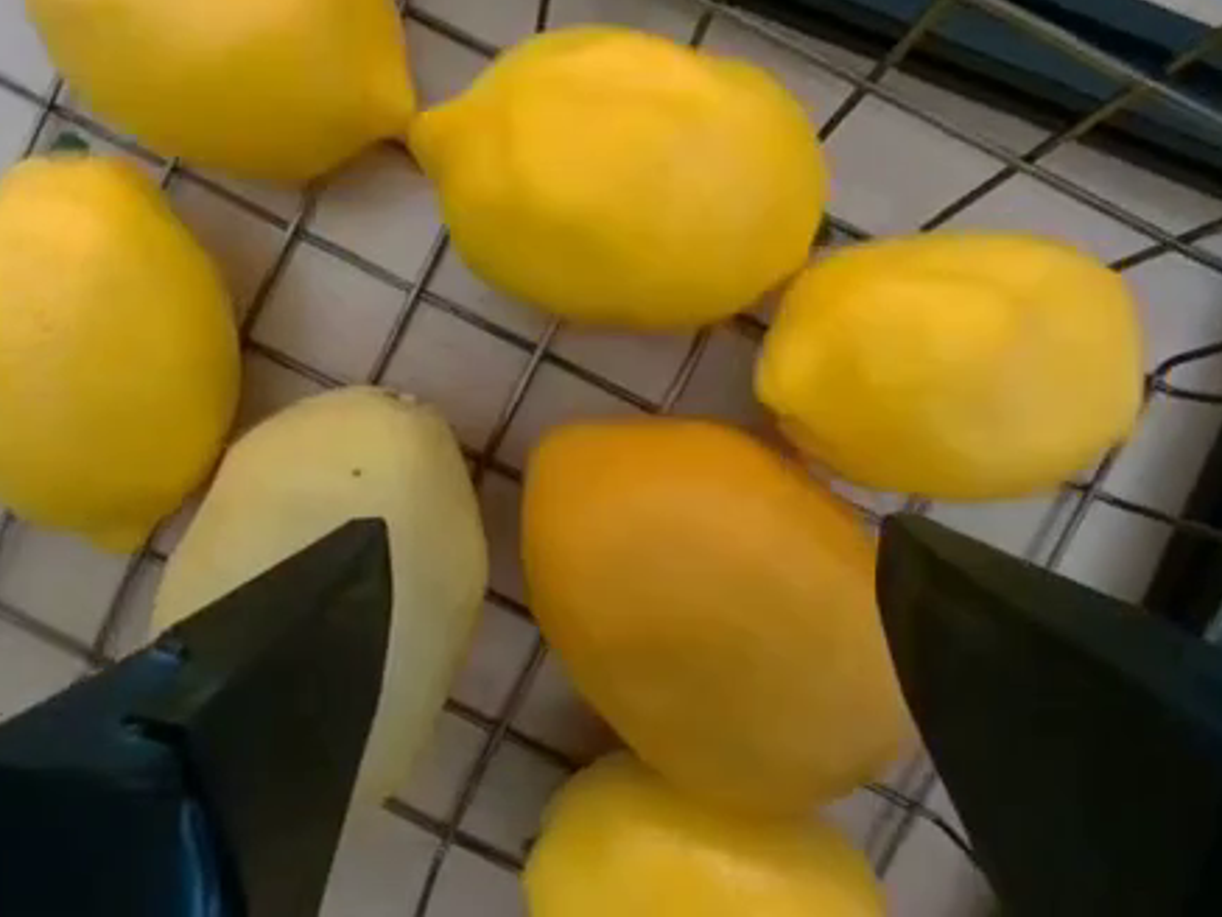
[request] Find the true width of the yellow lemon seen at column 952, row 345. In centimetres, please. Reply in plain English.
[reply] About 4.3 cm.
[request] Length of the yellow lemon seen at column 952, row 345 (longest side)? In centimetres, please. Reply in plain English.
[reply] Looks like 6.0 cm.
